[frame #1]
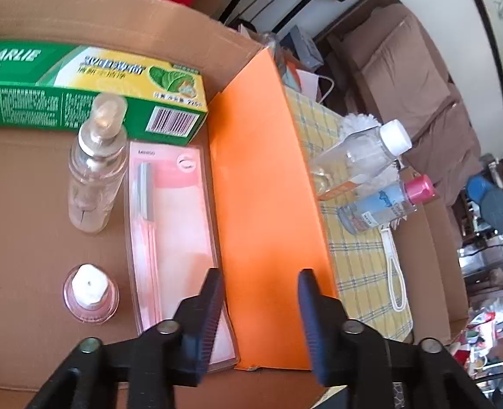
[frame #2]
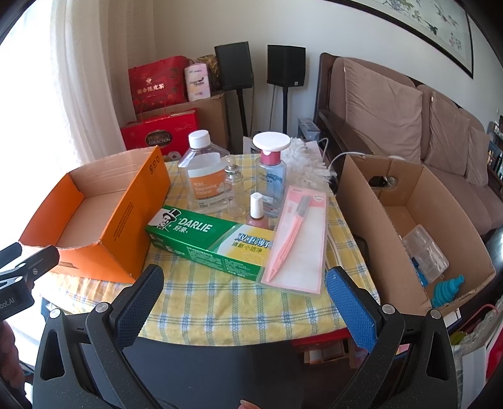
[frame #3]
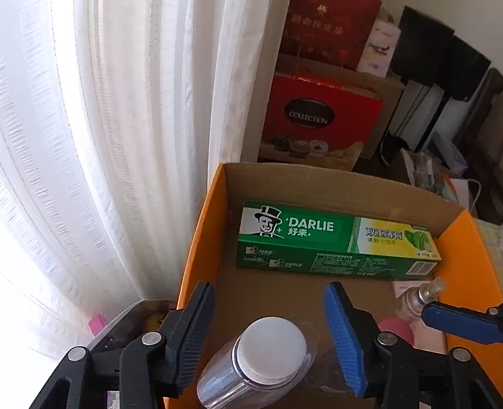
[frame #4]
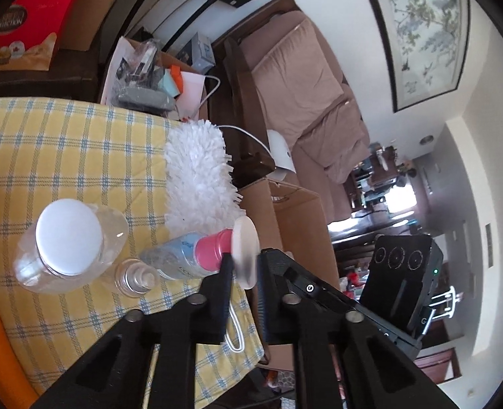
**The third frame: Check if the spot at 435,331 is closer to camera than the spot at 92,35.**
no

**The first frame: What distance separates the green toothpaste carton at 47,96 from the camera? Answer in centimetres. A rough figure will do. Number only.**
13

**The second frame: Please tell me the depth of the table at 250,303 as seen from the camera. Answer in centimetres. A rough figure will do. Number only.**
21

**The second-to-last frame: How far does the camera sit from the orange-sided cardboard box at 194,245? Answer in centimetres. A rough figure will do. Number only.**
18

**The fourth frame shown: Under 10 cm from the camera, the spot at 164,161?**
no

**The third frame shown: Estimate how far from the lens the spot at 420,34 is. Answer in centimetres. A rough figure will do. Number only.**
53

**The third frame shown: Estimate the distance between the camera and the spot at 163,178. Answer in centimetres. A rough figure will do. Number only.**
31

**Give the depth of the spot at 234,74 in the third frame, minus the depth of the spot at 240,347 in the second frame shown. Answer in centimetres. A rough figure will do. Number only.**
5

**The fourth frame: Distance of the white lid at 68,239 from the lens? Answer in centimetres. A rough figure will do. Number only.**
5

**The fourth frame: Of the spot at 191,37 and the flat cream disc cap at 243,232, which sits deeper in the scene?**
spot at 191,37

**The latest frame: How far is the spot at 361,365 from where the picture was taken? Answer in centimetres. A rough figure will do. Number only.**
4

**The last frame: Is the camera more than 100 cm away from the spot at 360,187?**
yes

